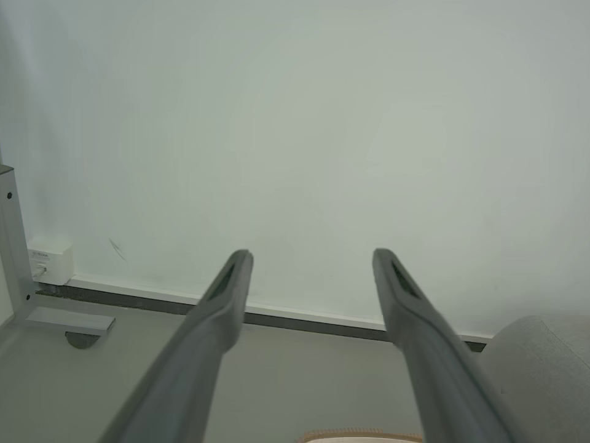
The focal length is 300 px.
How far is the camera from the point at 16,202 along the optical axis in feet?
1.759

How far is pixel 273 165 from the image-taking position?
666 mm

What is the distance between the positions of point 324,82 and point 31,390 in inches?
32.52

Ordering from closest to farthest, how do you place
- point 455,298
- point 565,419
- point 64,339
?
1. point 565,419
2. point 64,339
3. point 455,298

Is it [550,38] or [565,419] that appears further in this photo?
[550,38]

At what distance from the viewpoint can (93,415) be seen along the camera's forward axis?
535mm

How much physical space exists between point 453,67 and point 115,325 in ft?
3.142

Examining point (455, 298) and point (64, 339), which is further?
point (455, 298)

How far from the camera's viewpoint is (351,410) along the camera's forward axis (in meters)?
0.653

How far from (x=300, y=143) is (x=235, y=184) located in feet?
0.554

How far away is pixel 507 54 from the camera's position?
590 millimetres

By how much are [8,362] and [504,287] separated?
1.215m

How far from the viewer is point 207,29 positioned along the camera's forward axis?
1.849 feet

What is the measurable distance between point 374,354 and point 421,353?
85.6 cm

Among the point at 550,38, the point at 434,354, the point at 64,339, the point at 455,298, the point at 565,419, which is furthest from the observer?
the point at 455,298

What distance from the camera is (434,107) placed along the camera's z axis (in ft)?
2.063

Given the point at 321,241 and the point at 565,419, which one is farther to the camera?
the point at 321,241

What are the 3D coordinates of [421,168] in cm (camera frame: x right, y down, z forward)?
(29.1, -12.1, 67.9)

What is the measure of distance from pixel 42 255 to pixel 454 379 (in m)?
0.868

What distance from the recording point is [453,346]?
0.065 meters

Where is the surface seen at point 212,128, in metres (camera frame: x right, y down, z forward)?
(-0.170, -0.191, 0.632)

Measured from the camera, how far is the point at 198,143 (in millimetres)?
642

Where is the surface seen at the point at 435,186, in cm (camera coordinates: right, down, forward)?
(33.2, -8.2, 69.8)
